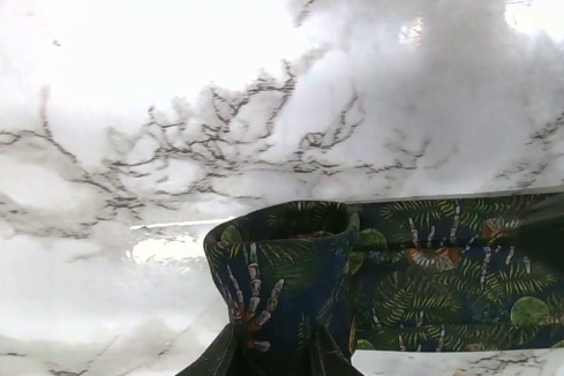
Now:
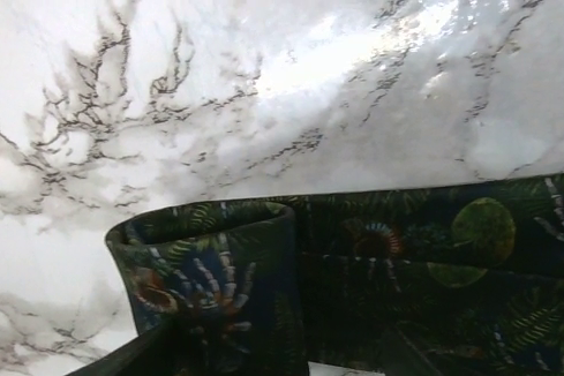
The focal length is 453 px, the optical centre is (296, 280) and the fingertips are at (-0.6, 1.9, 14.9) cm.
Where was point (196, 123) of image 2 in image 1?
[342, 181]
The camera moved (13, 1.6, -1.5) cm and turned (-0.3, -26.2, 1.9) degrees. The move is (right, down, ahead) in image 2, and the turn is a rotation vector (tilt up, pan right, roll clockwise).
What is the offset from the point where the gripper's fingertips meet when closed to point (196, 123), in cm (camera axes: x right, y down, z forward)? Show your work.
In image 1: (342, 181)
Lens distortion: small
Without the rotation = (342, 181) rotated by (0.3, 26.2, -1.9) degrees = (575, 156)
Shift in x = 575 - 196 = 379 px
Pixels from centre = 575 - 296 = 279 px
Depth = (focal length · move right - pixels from centre · move ahead) / shift = (453 · 13 - 279 · (-1.5)) / 379 = (5889 - (-418.5)) / 379 = 6307.5 / 379 = 16.6 cm
Right of the camera = (x - centre x) · depth / focal length = (196 - 296) · 16.6 / 453 = -3.7 cm
Down from the camera = (y - centre y) · depth / focal length = (123 - 280) · 16.6 / 453 = -5.8 cm
Offset = (right, down, depth) - fingertips = (-3.7, -5.8, 16.6) - (-0.6, 1.9, 14.9) = (-3.1, -7.7, 1.7) cm
Would closing now pinch that exact spot? no
